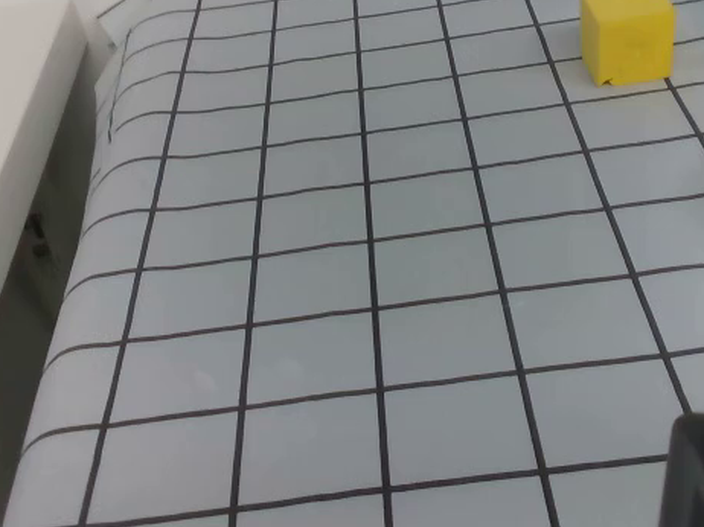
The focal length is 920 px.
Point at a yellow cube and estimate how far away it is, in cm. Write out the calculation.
Location: (625, 29)
Endpoints: (582, 37), (674, 27)
Apparent size = sqrt((674 - 582)^2 + (37 - 27)^2) = 93 px
Physical size ≈ 4.4 cm
Depth = focal length * physical size / apparent size = 920 * 4.4 / 93 = 43.5 cm
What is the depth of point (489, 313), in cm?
34.8
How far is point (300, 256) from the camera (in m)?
0.389
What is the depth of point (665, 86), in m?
0.453
